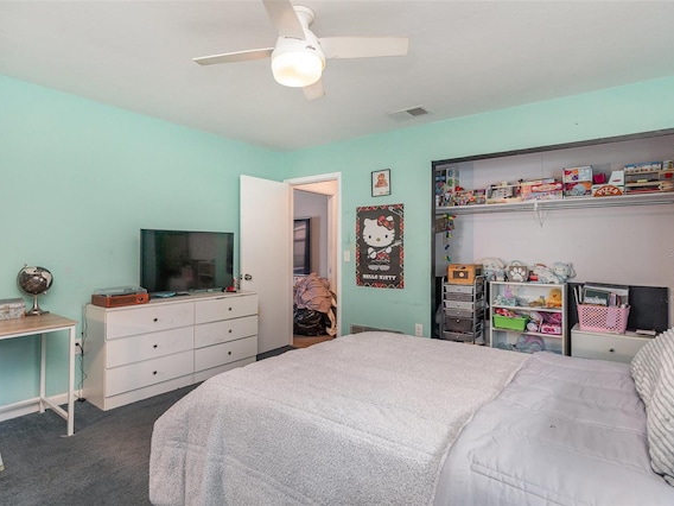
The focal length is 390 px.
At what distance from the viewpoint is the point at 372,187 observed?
4.12 metres

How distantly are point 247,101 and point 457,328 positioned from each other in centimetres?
262

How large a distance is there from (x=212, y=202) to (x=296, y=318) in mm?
2114

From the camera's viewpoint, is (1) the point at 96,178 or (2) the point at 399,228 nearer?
(1) the point at 96,178

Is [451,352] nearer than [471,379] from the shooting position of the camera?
No

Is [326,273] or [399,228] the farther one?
[326,273]

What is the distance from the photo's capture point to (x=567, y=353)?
319cm

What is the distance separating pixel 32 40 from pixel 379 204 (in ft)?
9.69

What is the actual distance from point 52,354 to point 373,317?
9.18ft

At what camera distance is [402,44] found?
5.81 ft

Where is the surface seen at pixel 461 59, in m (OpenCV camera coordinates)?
(0.78, -1.22, 2.49)

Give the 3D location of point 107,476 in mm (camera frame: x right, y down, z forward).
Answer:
(-1218, 1186, 2056)

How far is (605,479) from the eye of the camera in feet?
3.25

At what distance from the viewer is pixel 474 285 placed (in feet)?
11.2

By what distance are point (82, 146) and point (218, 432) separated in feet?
8.85

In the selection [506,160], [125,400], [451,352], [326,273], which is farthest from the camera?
[326,273]

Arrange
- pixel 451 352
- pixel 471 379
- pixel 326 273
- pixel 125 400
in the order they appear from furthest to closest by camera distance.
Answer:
pixel 326 273 > pixel 125 400 > pixel 451 352 > pixel 471 379

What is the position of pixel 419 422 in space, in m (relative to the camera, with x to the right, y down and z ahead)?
(0.28, 0.57, 1.32)

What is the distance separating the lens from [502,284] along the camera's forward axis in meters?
3.61

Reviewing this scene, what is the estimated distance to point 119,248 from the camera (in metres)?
3.34

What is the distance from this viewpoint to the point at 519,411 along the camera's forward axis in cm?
139

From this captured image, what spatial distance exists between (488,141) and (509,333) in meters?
1.76

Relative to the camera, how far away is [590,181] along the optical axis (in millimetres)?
3068
